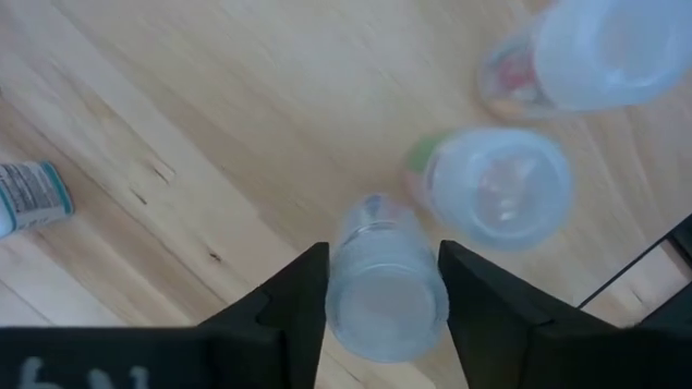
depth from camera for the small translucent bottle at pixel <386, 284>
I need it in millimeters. About 87 mm
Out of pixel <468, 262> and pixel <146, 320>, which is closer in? Pixel <468, 262>
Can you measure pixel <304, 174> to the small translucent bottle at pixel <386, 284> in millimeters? About 209 mm
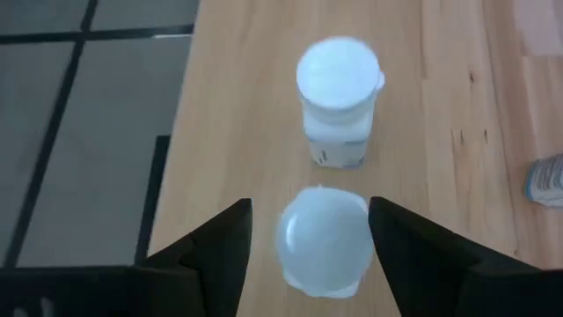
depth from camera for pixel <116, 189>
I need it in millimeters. About 1218 mm
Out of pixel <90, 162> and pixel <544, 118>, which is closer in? Pixel <544, 118>
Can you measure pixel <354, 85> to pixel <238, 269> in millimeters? About 90 mm
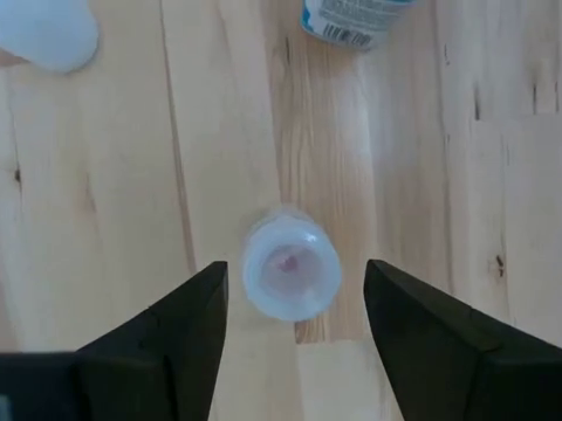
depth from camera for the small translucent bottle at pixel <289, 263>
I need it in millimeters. About 121 mm
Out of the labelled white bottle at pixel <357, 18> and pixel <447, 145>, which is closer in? The labelled white bottle at pixel <357, 18>
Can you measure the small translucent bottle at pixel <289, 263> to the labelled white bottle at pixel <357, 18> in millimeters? About 90 mm
